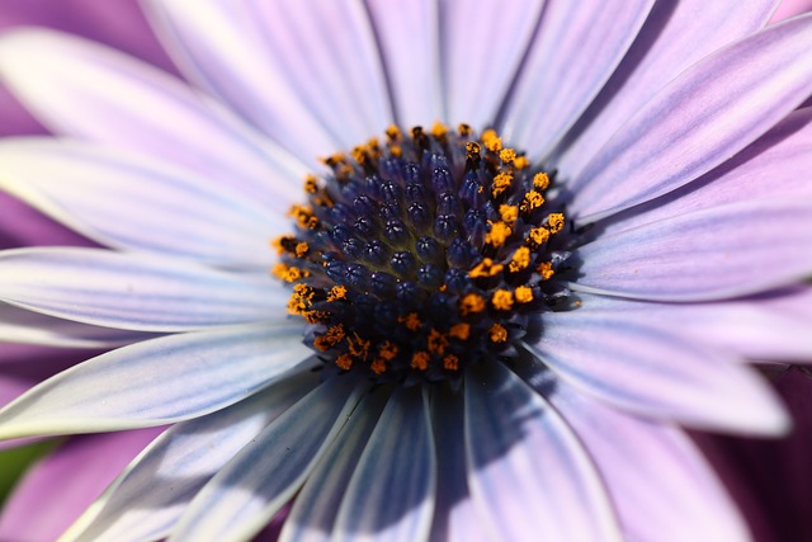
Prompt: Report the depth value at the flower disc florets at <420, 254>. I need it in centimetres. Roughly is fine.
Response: 7 cm.

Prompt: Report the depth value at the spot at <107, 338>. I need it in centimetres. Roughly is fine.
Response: 7 cm.

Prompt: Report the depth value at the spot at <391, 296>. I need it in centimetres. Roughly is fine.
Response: 7 cm.

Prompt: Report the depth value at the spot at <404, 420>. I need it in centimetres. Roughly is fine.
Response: 7 cm.

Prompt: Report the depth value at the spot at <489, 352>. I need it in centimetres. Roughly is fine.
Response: 7 cm.

